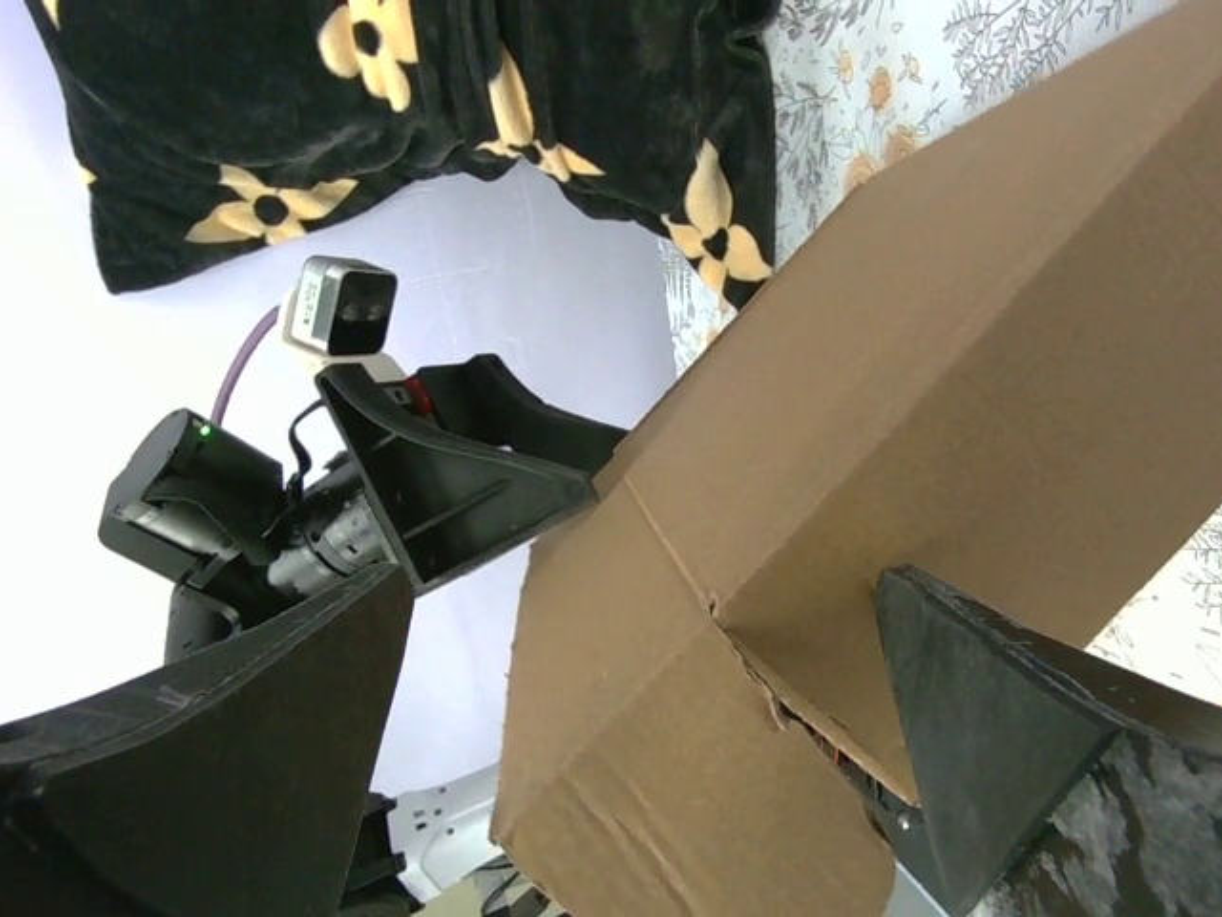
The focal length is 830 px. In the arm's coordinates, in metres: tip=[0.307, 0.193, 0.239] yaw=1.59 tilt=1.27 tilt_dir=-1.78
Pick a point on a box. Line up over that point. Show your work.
Box: pixel (1064, 319)
Spot straight below the gripper: (742, 546)
Gap right in the picture ≈ 0.002 m
Gap up in the picture ≈ 0.038 m
Picture right, in the arm's axes = (cos(yaw), sin(yaw)) = (cos(1.59), sin(1.59)) = (-0.019, 1.000)
Picture up, in the arm's axes = (-sin(yaw), cos(yaw)) = (-1.000, -0.019)
Move = gap right * picture right + gap up * picture up = 0.002 * (-0.019, 1.000) + 0.038 * (-1.000, -0.019) = (-0.038, 0.001) m
New position = tip + move = (0.307, 0.193) + (-0.038, 0.001) = (0.269, 0.194) m
Distance to move = sqrt((-0.038)^2 + 0.001^2) = 0.038 m
Already lined up (within 0.02 m)? 0.038 >= 0.02, so no
